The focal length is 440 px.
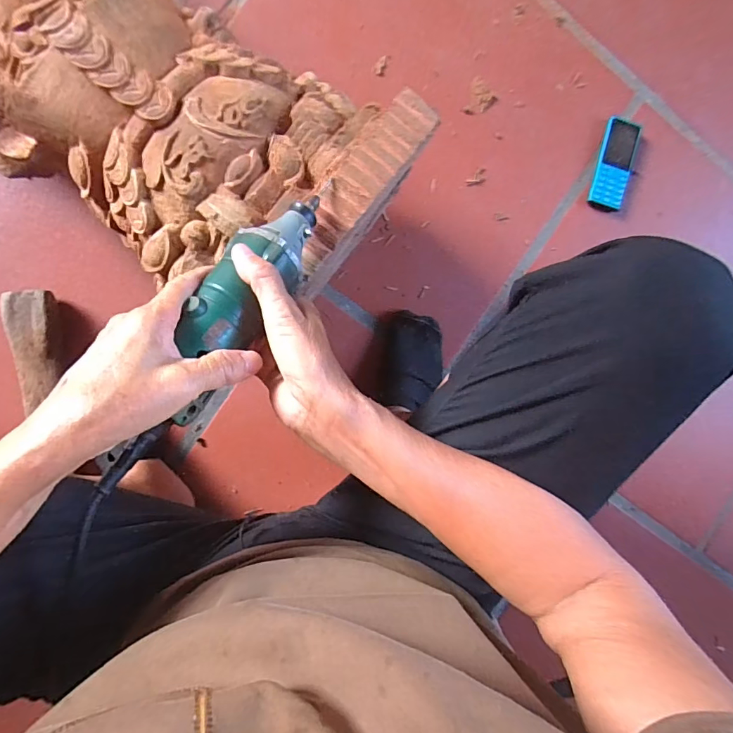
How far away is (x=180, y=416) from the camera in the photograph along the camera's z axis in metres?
0.289

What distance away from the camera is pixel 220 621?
246 mm

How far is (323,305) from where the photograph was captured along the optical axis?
600mm

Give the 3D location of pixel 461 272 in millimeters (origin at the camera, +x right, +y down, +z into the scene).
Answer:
(138, -136, 641)

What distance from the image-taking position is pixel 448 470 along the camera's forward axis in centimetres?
29.4

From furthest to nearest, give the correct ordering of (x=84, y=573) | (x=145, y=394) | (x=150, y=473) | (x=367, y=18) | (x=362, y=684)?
(x=367, y=18) → (x=150, y=473) → (x=84, y=573) → (x=145, y=394) → (x=362, y=684)

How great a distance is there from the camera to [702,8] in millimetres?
668

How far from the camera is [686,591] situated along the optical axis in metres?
0.740

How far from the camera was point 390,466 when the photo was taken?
0.959 ft

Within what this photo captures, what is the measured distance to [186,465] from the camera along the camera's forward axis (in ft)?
1.952

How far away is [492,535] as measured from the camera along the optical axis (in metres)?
0.286

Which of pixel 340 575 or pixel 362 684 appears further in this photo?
pixel 340 575

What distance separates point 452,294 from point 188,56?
0.410m

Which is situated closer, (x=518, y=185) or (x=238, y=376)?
(x=238, y=376)

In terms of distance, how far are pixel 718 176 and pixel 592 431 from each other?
65.0cm

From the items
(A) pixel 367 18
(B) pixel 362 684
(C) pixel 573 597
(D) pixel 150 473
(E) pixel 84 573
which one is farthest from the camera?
(A) pixel 367 18

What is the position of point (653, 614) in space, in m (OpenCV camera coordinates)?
(0.166, 0.144, 0.257)

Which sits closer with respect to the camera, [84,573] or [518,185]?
[84,573]

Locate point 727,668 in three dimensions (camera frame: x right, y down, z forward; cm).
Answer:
(60.7, 50.9, 74.7)

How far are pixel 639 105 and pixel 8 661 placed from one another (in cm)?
97.2

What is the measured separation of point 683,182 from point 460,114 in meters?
0.367

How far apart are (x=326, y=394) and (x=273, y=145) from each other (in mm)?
243

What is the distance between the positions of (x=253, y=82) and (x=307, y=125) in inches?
2.57
